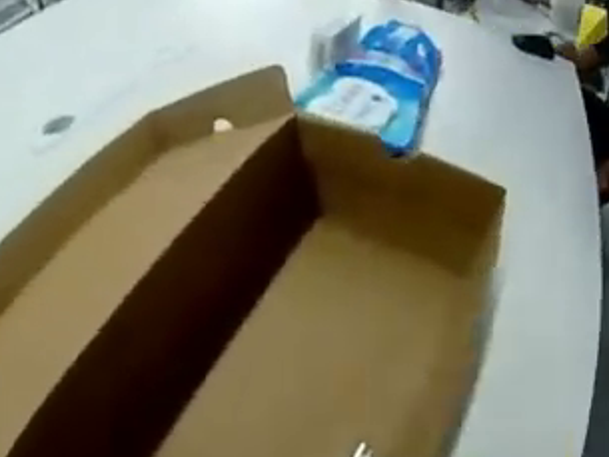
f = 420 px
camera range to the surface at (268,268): 11.9 inches
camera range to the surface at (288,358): 10.1 inches
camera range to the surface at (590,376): 10.3 inches
